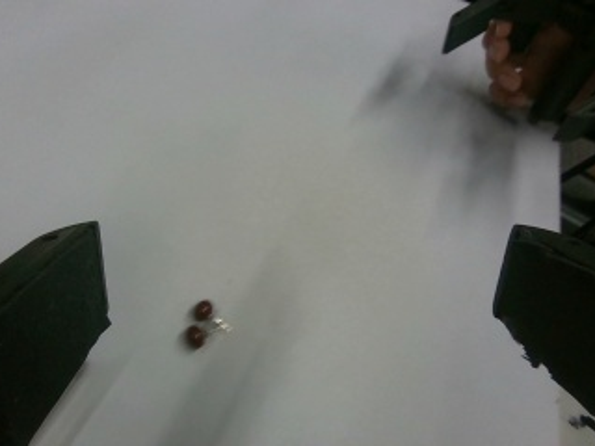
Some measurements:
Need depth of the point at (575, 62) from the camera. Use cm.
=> I'd estimate 29.8 centimetres.
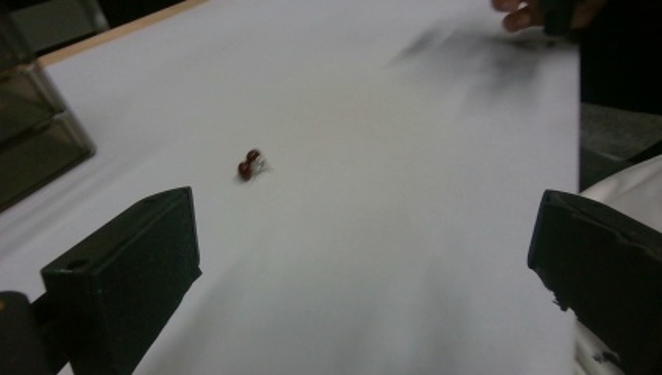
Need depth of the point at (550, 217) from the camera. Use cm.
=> I'd estimate 8.0 centimetres.
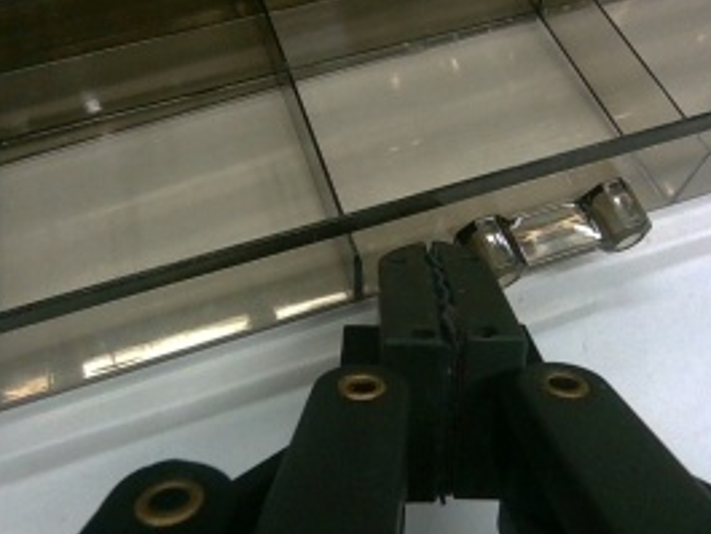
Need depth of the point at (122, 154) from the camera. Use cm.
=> I'd estimate 13.9 centimetres.
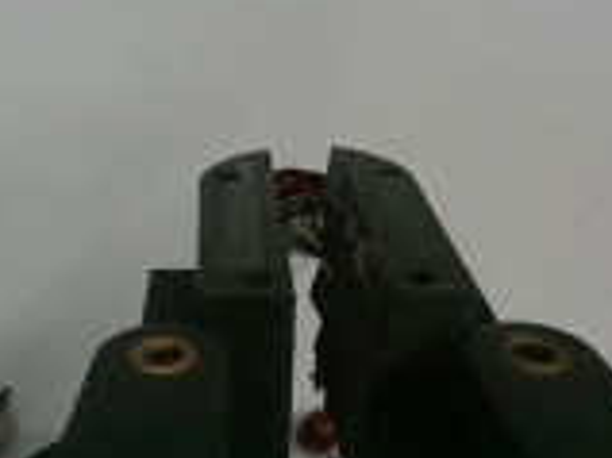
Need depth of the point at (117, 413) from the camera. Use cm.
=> I'd estimate 6.5 centimetres.
